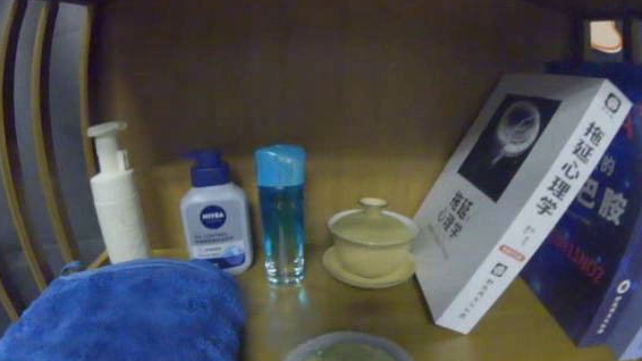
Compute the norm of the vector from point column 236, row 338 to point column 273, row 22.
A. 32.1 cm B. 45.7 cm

A

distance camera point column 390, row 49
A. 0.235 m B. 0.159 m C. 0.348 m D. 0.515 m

C

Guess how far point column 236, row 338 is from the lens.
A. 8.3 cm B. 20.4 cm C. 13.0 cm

B

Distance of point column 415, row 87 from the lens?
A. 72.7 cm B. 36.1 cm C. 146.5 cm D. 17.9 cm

B

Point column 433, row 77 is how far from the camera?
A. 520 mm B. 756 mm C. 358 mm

C

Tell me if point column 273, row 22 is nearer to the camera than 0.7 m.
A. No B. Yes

B

